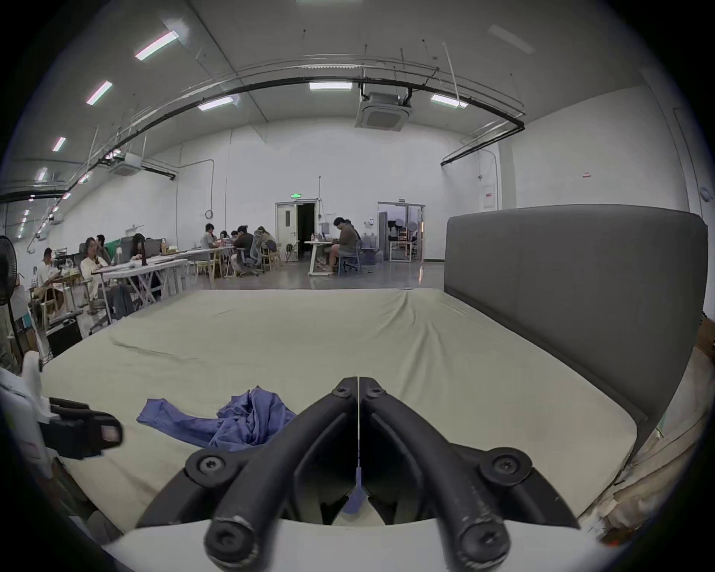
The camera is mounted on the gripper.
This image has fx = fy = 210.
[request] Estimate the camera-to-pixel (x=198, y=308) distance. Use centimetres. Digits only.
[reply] 95
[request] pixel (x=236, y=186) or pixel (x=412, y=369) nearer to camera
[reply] pixel (x=412, y=369)
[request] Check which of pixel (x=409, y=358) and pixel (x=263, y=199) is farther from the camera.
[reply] pixel (x=263, y=199)
